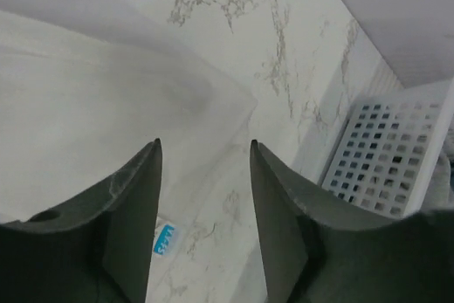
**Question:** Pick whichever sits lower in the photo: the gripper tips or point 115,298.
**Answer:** point 115,298

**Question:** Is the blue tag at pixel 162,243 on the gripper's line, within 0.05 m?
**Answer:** no

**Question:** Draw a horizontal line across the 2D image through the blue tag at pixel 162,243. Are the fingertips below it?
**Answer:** no

